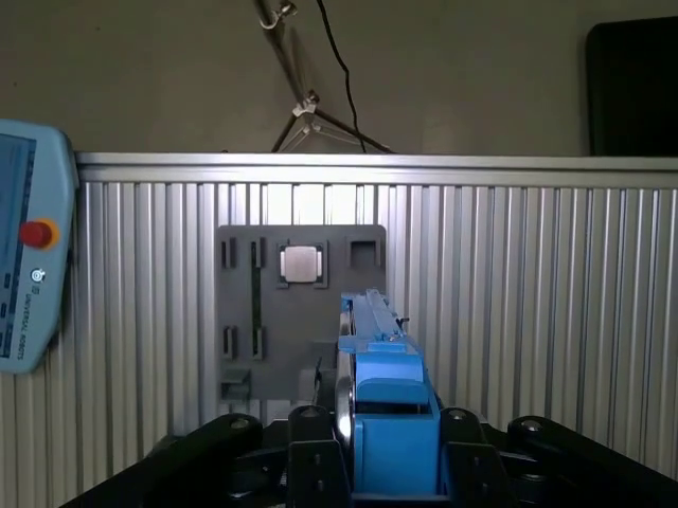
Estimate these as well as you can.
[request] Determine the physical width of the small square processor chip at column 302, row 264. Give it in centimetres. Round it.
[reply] Approximately 5 centimetres.
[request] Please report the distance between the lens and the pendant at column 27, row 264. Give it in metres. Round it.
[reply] I'd estimate 0.48 metres.
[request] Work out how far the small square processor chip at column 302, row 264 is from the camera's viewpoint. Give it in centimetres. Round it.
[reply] About 49 centimetres from the camera.
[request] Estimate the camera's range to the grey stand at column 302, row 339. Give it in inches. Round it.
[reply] Roughly 20 inches from the viewpoint.
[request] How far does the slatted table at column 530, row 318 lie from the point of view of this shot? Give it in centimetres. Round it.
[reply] That's 51 centimetres.
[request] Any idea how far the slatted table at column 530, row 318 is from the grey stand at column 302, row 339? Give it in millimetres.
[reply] approx 279 millimetres
